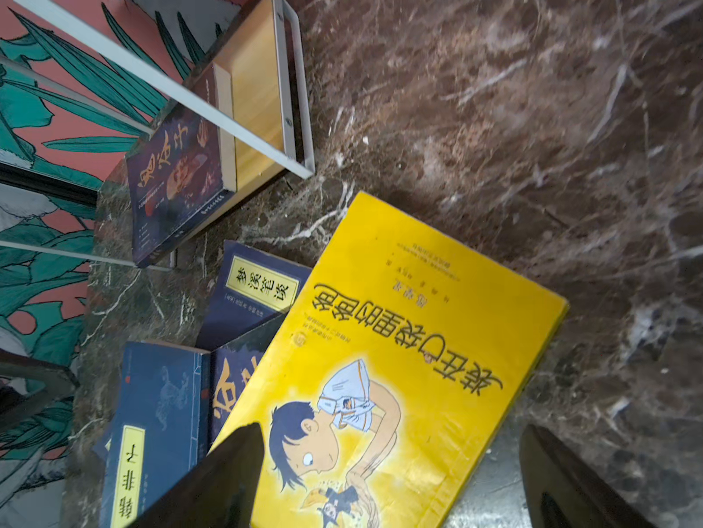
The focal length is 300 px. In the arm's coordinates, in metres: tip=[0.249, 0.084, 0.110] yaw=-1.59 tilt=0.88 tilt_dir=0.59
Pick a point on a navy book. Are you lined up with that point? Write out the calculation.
Navy book: pixel (262, 281)
Spot straight below the gripper: (473, 401)
Error right in the image ~ -0.193 m
Error up in the image ~ 0.082 m
Image right, in the arm's axes = (cos(yaw), sin(yaw)) = (cos(-1.59), sin(-1.59)) = (-0.019, -1.000)
Image up, in the arm's axes = (-sin(yaw), cos(yaw)) = (1.000, -0.019)
Move = error right * image right + error up * image up = -0.193 * (-0.019, -1.000) + 0.082 * (1.000, -0.019) = (0.086, 0.191) m
New position = tip + move = (0.249, 0.084) + (0.086, 0.191) = (0.335, 0.275) m
Length of the move = sqrt(0.086**2 + 0.191**2) = 0.209 m
Lined up (within 0.02 m)? 0.209 >= 0.02, so no
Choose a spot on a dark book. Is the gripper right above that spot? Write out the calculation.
Dark book: pixel (179, 167)
Spot straight below the gripper: (473, 401)
Error right in the image ~ -0.304 m
Error up in the image ~ 0.211 m
Image right, in the arm's axes = (cos(yaw), sin(yaw)) = (cos(-1.59), sin(-1.59)) = (-0.019, -1.000)
Image up, in the arm's axes = (-sin(yaw), cos(yaw)) = (1.000, -0.019)
Move = error right * image right + error up * image up = -0.304 * (-0.019, -1.000) + 0.211 * (1.000, -0.019) = (0.217, 0.300) m
New position = tip + move = (0.249, 0.084) + (0.217, 0.300) = (0.466, 0.384) m
Length of the move = sqrt(0.217**2 + 0.300**2) = 0.370 m
Lined up (within 0.02 m)? 0.370 >= 0.02, so no
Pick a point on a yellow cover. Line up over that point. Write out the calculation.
Yellow cover: pixel (405, 349)
Spot straight below the gripper: (473, 401)
Error right in the image ~ -0.037 m
Error up in the image ~ 0.025 m
Image right, in the arm's axes = (cos(yaw), sin(yaw)) = (cos(-1.59), sin(-1.59)) = (-0.019, -1.000)
Image up, in the arm's axes = (-sin(yaw), cos(yaw)) = (1.000, -0.019)
Move = error right * image right + error up * image up = -0.037 * (-0.019, -1.000) + 0.025 * (1.000, -0.019) = (0.026, 0.037) m
New position = tip + move = (0.249, 0.084) + (0.026, 0.037) = (0.275, 0.121) m
Length of the move = sqrt(0.026**2 + 0.037**2) = 0.045 m
Lined up to begin with (within 0.02 m)? 0.045 >= 0.02, so no
